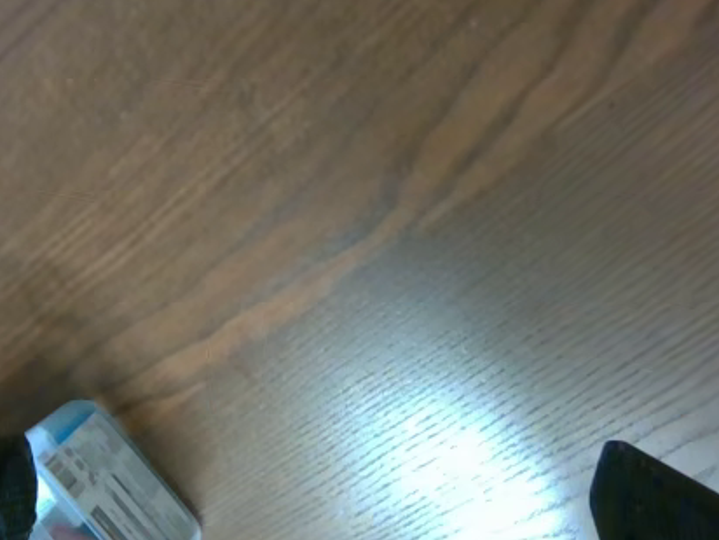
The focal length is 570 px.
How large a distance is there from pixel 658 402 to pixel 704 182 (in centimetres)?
10.5

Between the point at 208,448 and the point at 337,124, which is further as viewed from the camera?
the point at 208,448

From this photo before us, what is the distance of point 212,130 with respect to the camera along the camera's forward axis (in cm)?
27.0

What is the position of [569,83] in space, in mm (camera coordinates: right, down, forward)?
(91, -81, 255)

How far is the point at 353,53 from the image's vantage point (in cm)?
25.8

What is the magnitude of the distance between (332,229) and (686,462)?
20.9cm

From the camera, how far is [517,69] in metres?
0.255

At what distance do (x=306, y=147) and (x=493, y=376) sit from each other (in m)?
0.145

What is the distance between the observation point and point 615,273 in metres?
0.272

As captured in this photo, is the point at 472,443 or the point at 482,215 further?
the point at 472,443

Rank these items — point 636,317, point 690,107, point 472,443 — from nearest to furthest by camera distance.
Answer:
point 690,107 → point 636,317 → point 472,443

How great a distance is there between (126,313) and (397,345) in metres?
0.145

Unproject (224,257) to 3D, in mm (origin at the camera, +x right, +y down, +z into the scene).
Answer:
(-69, -6, 284)

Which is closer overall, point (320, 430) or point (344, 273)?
point (344, 273)

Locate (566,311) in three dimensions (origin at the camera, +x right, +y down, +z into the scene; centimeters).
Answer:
(9.8, 2.0, 27.8)

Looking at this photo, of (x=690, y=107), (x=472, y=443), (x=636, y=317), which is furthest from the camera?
(x=472, y=443)

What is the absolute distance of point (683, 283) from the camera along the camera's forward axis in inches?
10.67

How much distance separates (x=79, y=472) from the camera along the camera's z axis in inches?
10.29

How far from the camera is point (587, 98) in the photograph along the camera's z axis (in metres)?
0.256

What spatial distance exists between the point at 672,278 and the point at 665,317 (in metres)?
0.018

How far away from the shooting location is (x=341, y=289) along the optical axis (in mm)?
283

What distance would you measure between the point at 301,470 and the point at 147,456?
3.52 inches

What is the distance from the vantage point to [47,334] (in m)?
0.302
